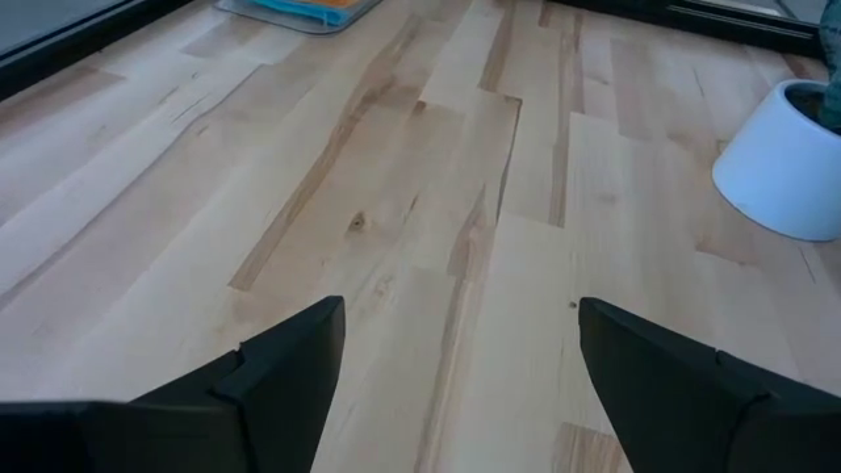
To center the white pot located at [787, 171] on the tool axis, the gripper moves 23.8 centimeters to the right and 0.1 centimeters up.
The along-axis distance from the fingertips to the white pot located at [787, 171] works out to 19.1 centimeters.
